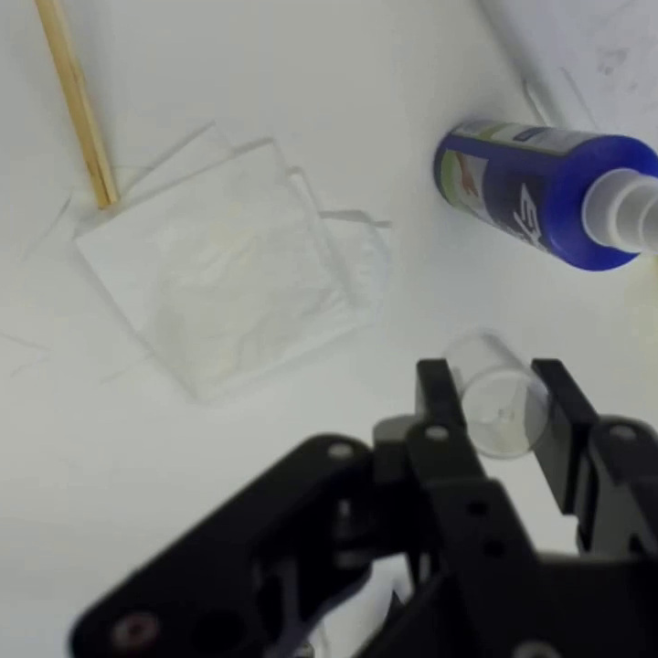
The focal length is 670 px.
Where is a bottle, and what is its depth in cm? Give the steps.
Pixel: (566, 188)
Opposite edges: (572, 264), (587, 133)
Apparent size = √((587 − 572)² + (264 − 133)²) = 132 px
Real size ≈ 4.9 cm
Depth = focal length × real size ÷ apparent size = 670 × 4.9 ÷ 132 = 24.9 cm
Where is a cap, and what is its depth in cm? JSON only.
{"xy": [642, 220], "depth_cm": 21.9}
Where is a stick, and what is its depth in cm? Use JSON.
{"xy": [99, 156], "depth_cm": 32.7}
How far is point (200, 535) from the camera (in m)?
0.098
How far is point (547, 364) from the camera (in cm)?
16.3
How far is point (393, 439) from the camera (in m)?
0.136
